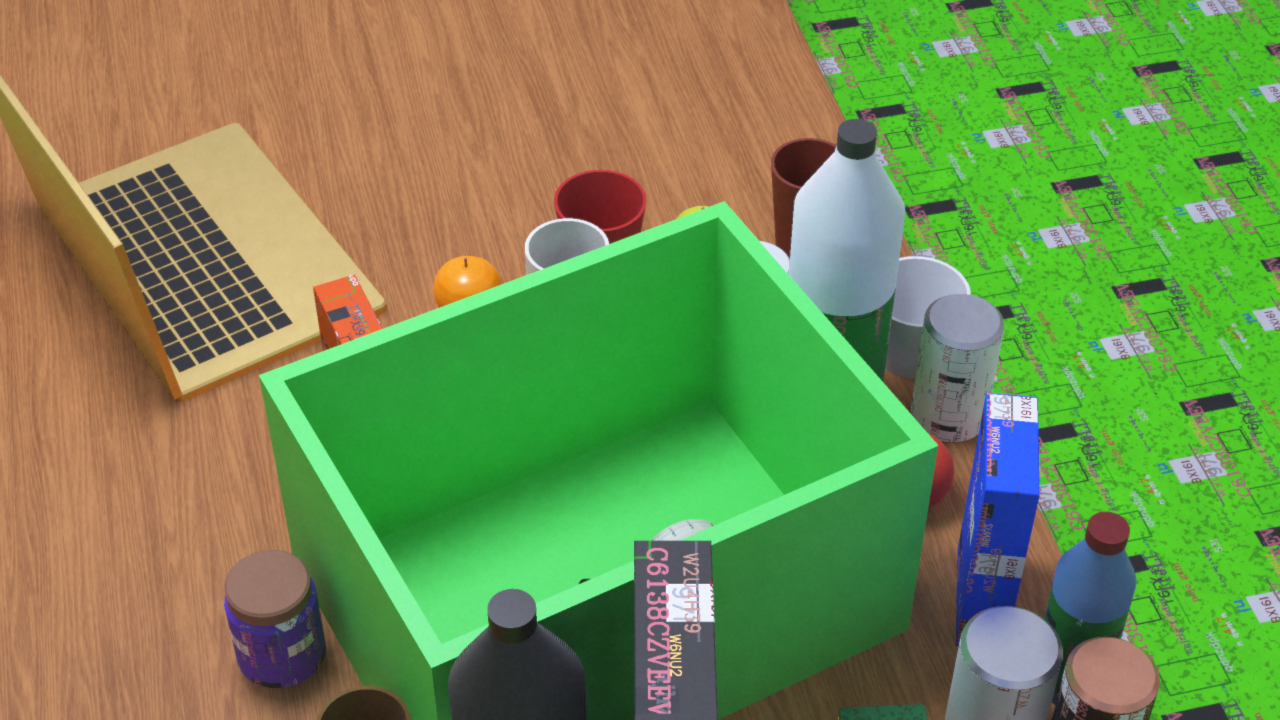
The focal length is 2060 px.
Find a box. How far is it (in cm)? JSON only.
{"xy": [998, 507], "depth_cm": 150.0}
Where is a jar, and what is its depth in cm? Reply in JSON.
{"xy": [274, 619], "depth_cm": 153.2}
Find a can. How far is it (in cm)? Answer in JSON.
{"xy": [956, 366], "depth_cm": 170.2}
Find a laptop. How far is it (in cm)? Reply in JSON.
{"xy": [192, 250], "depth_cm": 192.0}
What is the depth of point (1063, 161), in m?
3.074
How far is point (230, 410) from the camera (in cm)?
179.7
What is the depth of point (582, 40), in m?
2.165
